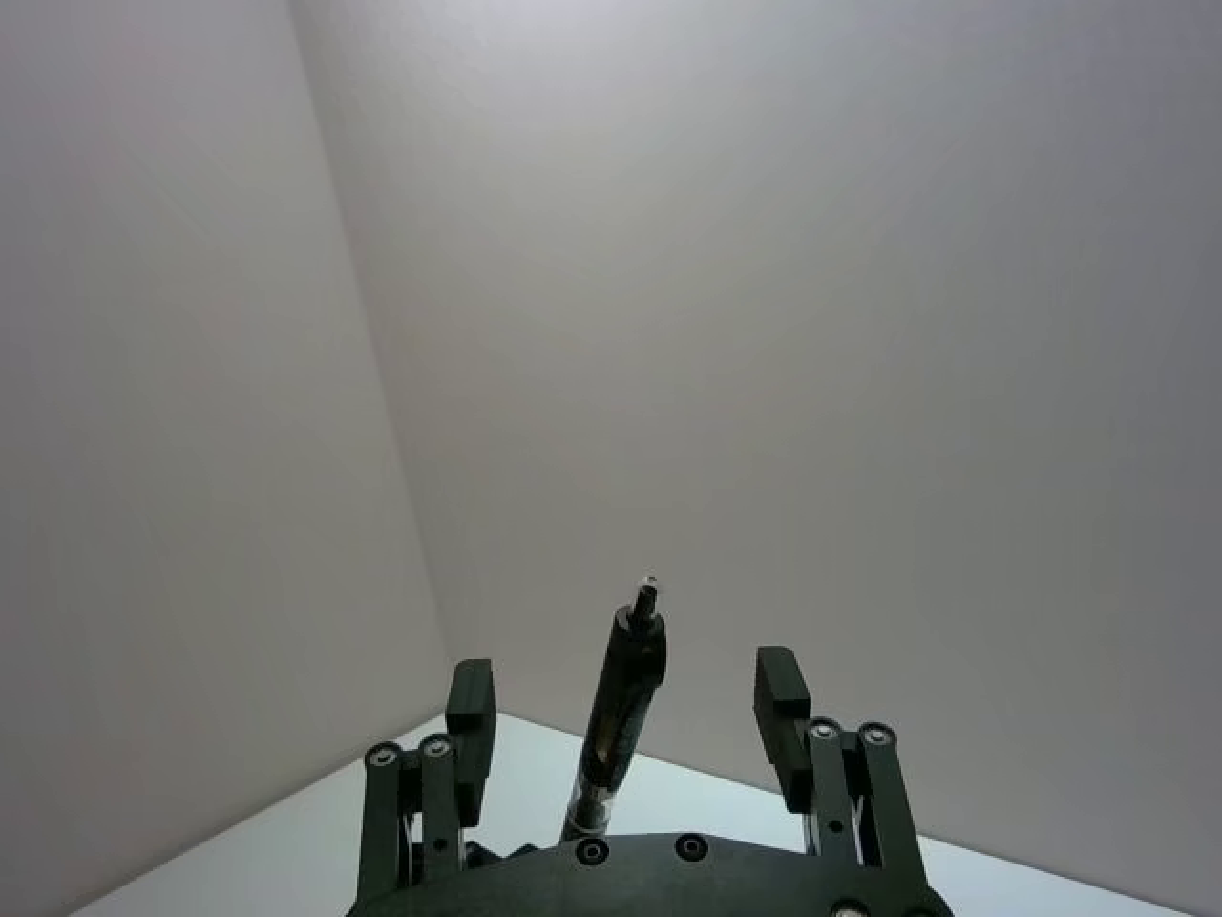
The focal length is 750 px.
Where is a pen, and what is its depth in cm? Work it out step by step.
Location: (621, 715)
Endpoints: (591, 705), (643, 718)
Span in pixels = sqrt((643 - 591)^2 + (718 - 705)^2) = 54 px
Physical span ≈ 1.2 cm
Distance from the camera = focal length * physical span / span in pixels = 750 * 1.2 / 54 = 16.7 cm
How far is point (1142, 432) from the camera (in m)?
0.409
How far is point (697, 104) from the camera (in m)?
0.549
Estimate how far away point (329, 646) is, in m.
0.883
